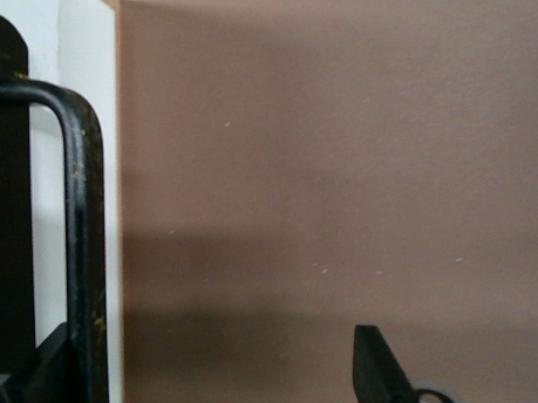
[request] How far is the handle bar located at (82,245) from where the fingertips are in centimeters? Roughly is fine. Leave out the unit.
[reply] 7
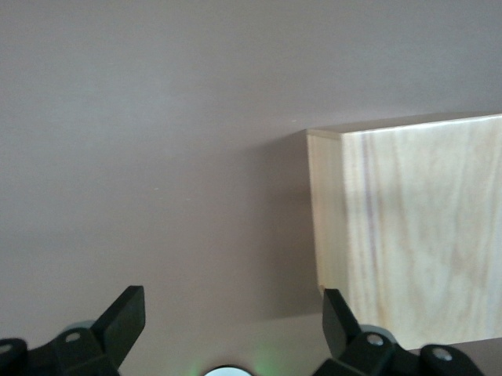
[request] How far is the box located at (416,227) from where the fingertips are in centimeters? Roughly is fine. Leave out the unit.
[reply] 35
